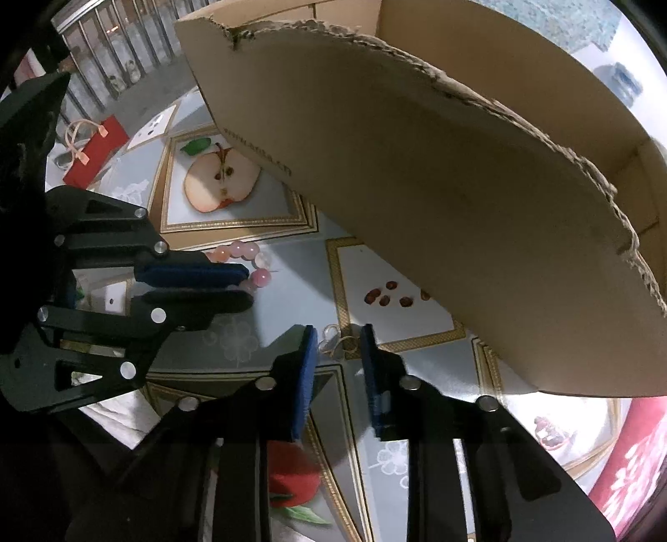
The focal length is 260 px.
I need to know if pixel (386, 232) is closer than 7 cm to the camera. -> no
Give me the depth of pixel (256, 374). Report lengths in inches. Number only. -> 4.8
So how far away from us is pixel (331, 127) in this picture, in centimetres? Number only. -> 7.8
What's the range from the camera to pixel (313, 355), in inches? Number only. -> 4.1
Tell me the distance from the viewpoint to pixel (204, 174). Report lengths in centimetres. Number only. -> 16.3
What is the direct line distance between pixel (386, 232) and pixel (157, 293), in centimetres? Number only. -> 10.9
